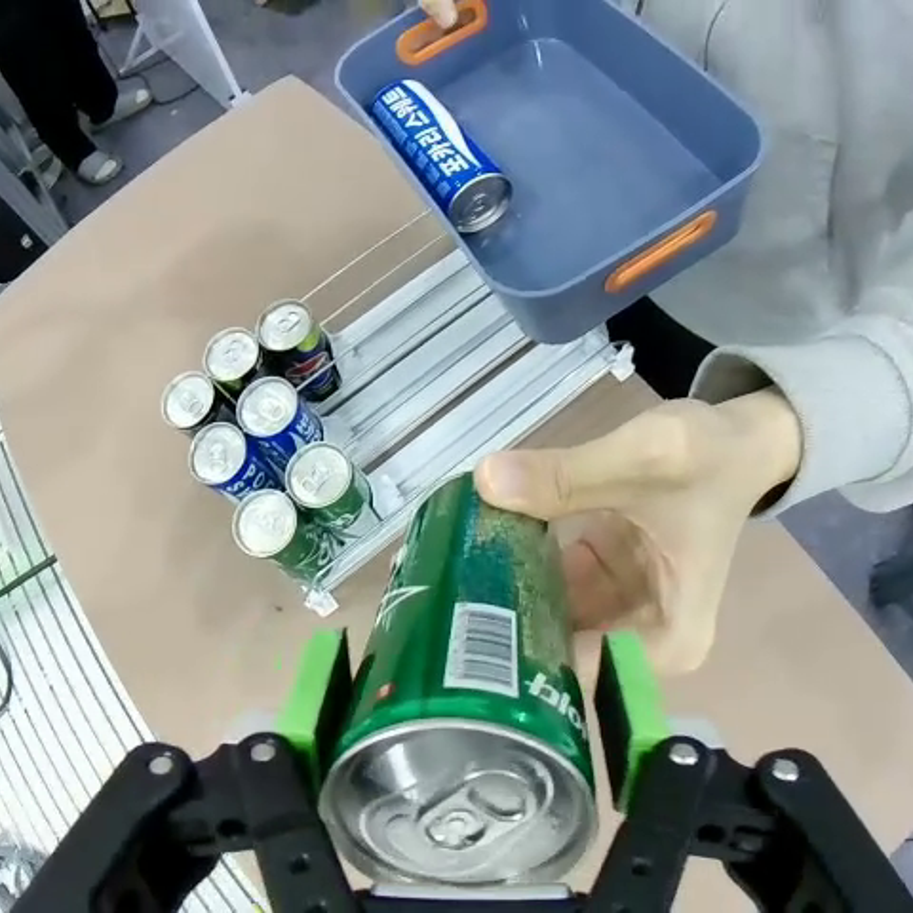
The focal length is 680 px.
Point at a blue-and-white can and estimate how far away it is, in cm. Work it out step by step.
Location: (271, 413)
Opposite edges: (253, 440), (301, 400)
Size in pixels = √((301 − 253)² + (440 − 400)²) = 62 px
Real size ≈ 4.9 cm
Distance = focal length × real size ÷ size in pixels = 680 × 4.9 ÷ 62 = 53.7 cm
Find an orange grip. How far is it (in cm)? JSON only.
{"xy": [681, 238], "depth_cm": 39.1}
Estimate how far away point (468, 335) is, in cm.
67.8
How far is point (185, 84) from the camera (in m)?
2.078
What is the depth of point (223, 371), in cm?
55.9
